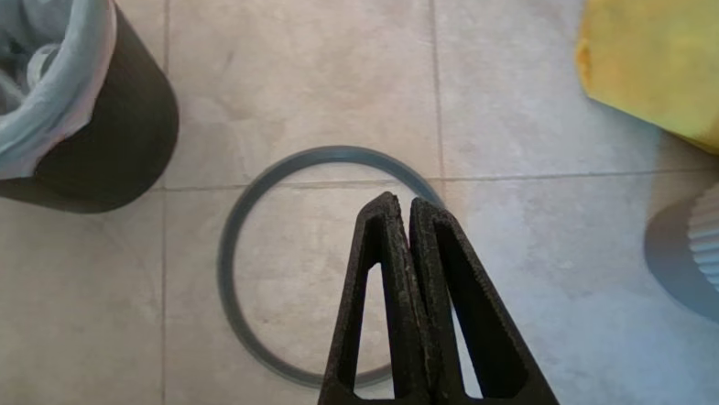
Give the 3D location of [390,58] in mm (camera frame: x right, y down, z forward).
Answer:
(35, -162, 672)

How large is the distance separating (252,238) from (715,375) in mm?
517

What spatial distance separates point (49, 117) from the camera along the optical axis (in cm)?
40.6

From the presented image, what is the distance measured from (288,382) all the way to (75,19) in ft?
1.297

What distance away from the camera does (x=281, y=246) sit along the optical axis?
0.638m

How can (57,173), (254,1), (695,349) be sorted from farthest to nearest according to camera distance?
(254,1) > (695,349) > (57,173)

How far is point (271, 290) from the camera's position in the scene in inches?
24.79

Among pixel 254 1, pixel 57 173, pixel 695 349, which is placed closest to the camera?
pixel 57 173

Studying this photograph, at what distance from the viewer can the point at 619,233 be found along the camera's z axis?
2.061 feet

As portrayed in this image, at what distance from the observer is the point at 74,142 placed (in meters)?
0.470

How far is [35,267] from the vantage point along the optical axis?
64.0 cm

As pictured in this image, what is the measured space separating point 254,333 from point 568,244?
0.353 m

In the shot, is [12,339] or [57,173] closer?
[57,173]

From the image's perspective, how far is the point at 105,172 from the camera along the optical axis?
1.810ft

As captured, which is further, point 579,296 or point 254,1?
point 254,1

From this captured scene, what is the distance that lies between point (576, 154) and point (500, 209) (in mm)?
105

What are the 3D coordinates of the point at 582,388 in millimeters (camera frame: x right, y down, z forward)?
(235, 196, 599)

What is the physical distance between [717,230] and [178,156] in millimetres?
541

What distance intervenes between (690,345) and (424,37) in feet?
1.459

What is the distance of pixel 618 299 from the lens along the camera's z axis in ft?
2.019

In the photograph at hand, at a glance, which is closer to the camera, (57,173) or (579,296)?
(57,173)

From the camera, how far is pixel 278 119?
66.3cm

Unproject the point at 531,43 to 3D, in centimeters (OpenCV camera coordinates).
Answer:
(19.5, -17.9, 67.0)
